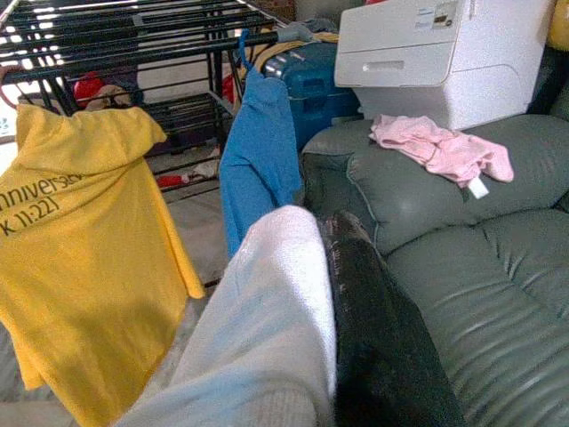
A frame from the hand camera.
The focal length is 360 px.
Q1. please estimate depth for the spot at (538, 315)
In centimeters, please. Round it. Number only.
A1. 61

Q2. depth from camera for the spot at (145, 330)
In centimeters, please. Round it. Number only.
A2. 80

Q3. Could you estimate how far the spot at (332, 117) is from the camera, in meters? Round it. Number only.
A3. 1.08

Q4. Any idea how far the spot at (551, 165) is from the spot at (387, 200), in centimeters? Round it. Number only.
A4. 43

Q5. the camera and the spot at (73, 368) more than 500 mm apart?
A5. Yes

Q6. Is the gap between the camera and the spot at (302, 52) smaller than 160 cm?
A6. Yes

